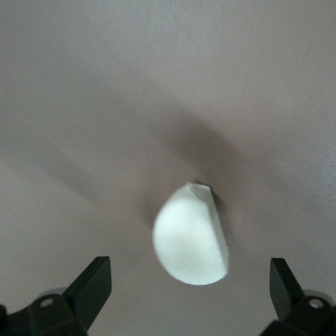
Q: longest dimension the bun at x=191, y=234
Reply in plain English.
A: Maybe 6.3 centimeters.
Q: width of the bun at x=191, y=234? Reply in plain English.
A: Maybe 4.4 centimeters.
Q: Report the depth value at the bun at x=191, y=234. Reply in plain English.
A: It's roughly 16.6 centimeters from the lens.
